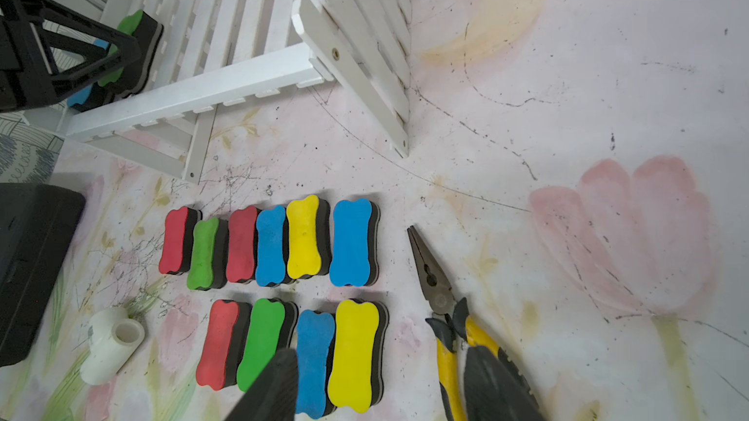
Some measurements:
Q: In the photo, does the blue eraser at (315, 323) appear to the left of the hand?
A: Yes.
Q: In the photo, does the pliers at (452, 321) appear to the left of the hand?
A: No.
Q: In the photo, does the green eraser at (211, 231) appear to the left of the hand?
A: Yes.
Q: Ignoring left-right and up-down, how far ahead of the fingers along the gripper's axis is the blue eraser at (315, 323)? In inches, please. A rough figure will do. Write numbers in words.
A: Five inches.
